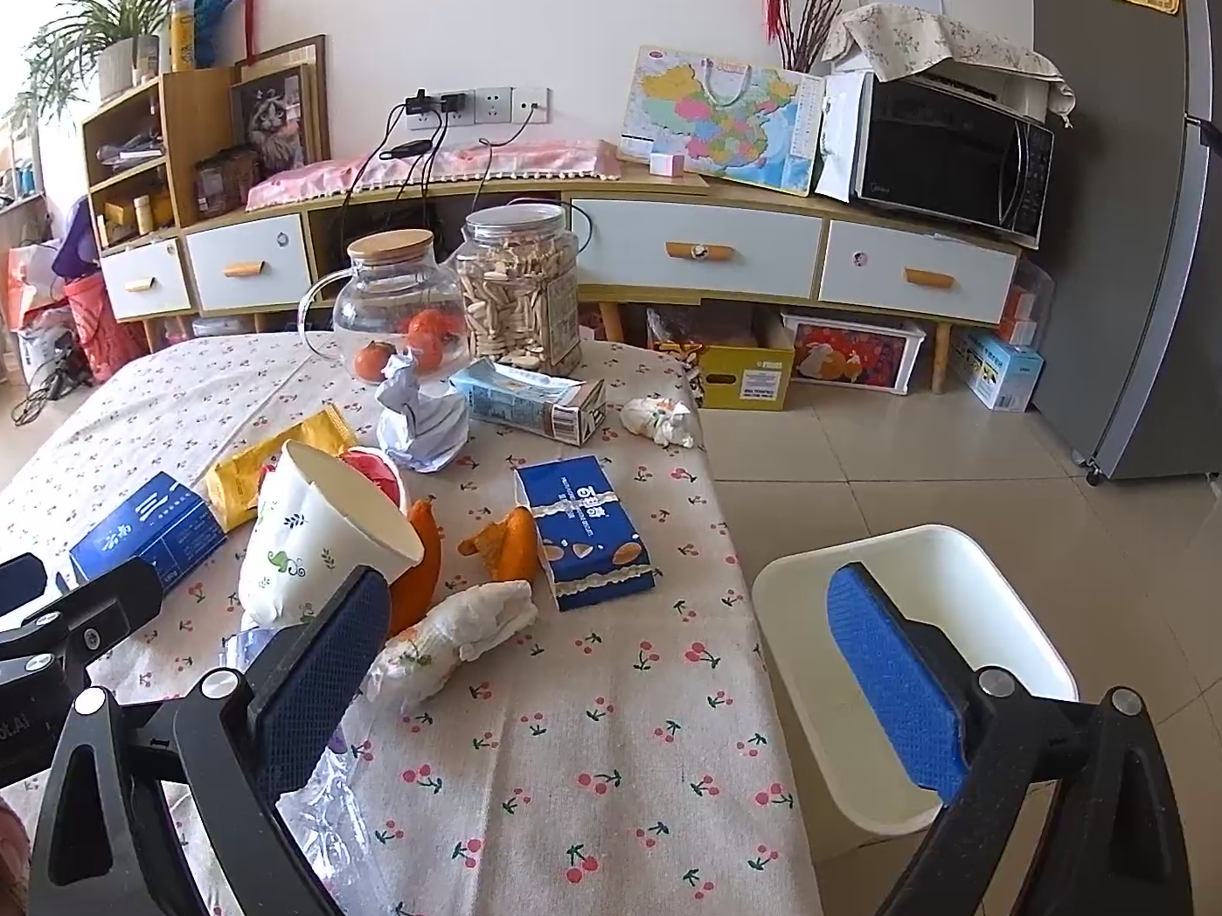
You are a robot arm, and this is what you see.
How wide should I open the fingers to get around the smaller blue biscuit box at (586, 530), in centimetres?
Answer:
5.6 cm.
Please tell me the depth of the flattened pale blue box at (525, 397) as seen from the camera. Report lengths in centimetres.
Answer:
39.9 cm.
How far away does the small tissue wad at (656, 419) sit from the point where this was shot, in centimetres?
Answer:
41.1 cm.
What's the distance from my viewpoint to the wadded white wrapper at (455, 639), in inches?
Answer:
8.9 in.
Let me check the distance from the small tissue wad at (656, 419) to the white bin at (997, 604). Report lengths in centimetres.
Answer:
33.0 cm.
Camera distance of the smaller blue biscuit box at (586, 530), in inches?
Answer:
12.1 in.
